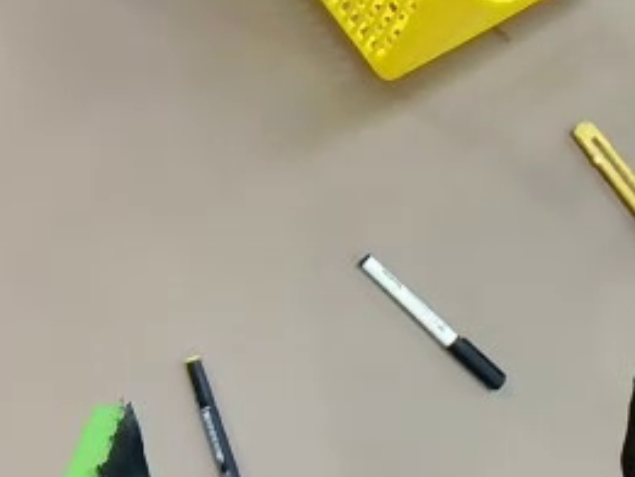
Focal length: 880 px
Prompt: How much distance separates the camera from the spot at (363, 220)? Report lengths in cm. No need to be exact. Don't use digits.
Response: sixty-four centimetres

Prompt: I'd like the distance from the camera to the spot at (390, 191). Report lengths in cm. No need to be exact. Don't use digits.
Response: sixty-six centimetres

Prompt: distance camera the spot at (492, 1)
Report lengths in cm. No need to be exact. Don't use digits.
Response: fifty-one centimetres

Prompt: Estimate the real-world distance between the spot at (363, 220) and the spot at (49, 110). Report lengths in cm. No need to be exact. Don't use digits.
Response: twenty-four centimetres

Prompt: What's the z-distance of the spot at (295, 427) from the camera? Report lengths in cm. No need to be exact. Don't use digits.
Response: fifty-eight centimetres

